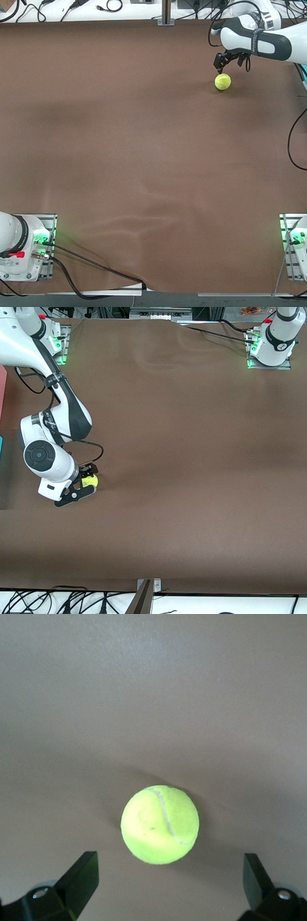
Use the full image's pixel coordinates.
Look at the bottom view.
The camera is separated from the ball near (160,823) by 18 centimetres.
Width-wise, the ball near (160,823) comes in at 6 centimetres.
